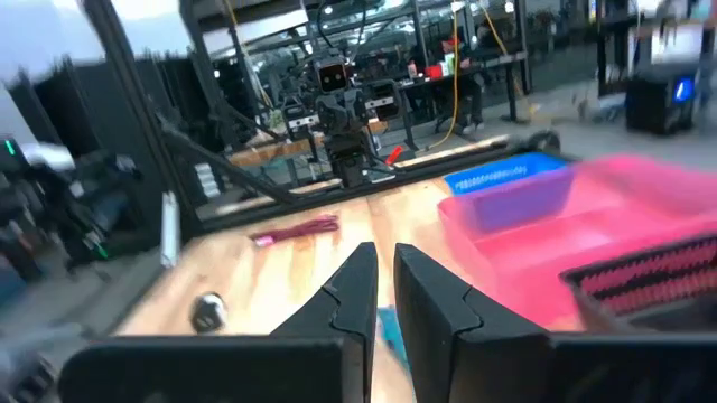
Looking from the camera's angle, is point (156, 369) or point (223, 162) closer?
point (156, 369)

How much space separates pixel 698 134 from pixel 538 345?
3877mm

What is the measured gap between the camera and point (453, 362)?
0.068m

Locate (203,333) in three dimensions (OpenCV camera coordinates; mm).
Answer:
(-181, 156, 428)

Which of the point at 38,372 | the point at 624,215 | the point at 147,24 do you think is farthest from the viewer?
the point at 147,24

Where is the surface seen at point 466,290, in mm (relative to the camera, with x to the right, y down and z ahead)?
(23, 19, 75)

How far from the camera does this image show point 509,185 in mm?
473

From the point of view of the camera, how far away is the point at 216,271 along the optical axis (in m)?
0.591

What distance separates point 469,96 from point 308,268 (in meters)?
4.548

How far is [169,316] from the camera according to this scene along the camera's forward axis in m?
0.492

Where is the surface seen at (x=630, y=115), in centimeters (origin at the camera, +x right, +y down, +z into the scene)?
(242.3, -75.1, 319.9)

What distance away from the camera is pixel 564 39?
4.514 m

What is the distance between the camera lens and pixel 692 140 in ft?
8.979

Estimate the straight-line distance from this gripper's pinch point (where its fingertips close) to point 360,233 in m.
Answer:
0.485

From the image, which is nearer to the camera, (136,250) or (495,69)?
(136,250)

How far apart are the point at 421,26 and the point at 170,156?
167.05 inches

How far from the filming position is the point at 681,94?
2836 mm

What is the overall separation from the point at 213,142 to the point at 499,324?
2.328 metres

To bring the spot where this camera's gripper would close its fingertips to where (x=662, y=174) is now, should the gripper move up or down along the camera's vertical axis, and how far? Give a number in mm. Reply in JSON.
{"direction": "up", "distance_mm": 49}

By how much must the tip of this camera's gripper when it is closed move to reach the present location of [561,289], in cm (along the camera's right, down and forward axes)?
(16.0, 5.5, 19.2)

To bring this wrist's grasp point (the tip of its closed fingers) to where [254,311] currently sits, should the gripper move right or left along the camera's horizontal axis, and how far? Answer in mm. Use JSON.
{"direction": "left", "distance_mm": 138}

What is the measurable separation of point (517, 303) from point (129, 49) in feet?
2.445

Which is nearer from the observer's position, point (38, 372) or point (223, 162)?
point (38, 372)

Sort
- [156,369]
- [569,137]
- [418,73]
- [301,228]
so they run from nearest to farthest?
[156,369] → [301,228] → [569,137] → [418,73]

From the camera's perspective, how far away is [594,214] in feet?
1.529

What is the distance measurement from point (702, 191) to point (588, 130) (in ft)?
12.529

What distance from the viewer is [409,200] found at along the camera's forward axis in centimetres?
67.4
